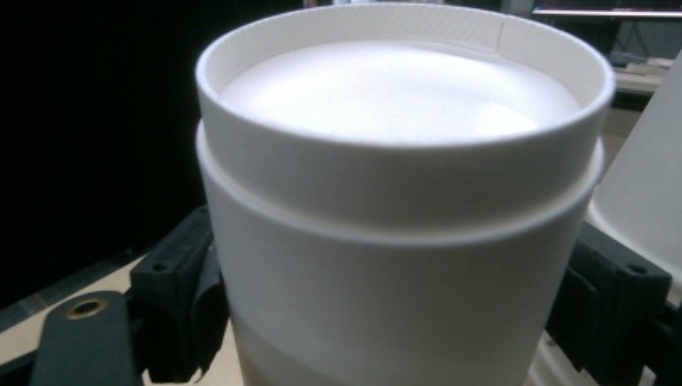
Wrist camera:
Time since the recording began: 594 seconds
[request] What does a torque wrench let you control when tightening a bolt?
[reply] It lets you control how much turning force is applied to the bolt.
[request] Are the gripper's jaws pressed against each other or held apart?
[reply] The gripper's jaws are held apart.
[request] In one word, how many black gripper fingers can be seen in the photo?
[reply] Two
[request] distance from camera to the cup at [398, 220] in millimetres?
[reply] 44
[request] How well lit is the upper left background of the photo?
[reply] Very dark, almost black
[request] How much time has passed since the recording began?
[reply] 594 seconds have passed since the recording began.
